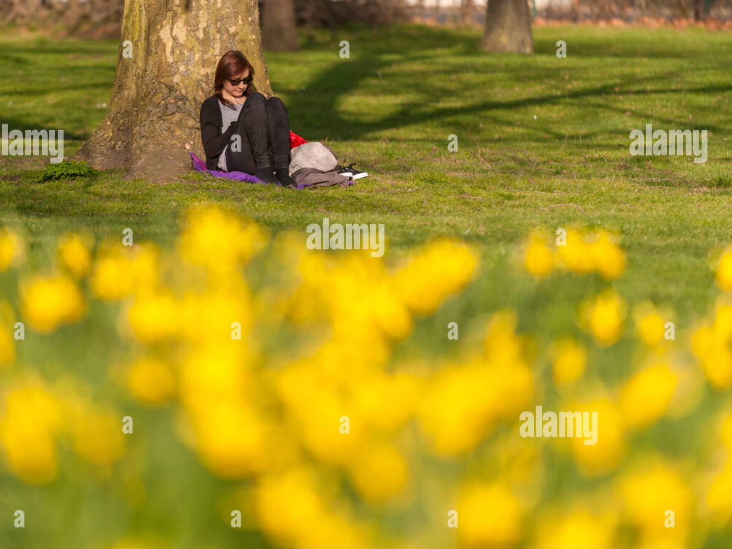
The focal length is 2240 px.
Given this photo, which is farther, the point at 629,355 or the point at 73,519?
the point at 629,355

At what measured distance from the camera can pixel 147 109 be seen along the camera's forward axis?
61.0 ft

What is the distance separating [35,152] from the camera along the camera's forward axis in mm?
22235

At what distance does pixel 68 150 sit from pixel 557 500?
753 inches

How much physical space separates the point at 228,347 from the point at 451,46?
41609 mm

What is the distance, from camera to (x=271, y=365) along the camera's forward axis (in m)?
4.92

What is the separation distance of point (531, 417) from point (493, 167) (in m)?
15.8

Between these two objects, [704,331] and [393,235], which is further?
[393,235]

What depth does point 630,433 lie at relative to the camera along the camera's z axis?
4.60 metres

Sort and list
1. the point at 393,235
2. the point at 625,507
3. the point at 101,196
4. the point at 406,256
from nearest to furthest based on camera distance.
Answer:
the point at 625,507
the point at 406,256
the point at 393,235
the point at 101,196

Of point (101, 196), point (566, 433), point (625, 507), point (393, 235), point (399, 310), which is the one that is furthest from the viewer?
point (101, 196)

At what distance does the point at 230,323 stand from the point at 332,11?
48870 mm

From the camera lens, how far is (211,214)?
7.34 m

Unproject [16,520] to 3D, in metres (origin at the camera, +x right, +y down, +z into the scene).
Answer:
(-0.63, 0.44, 4.01)

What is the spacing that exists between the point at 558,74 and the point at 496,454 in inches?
1114

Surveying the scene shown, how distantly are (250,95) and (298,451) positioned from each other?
1411cm

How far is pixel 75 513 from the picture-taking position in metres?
3.91

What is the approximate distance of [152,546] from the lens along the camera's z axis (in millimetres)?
3560

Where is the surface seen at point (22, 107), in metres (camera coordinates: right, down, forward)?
(-4.59, -2.23, 29.80)

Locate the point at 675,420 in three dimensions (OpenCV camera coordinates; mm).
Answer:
(653, 307, 4729)

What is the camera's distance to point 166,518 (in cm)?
386

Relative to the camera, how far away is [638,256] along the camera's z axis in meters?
12.2

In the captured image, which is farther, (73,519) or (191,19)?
(191,19)
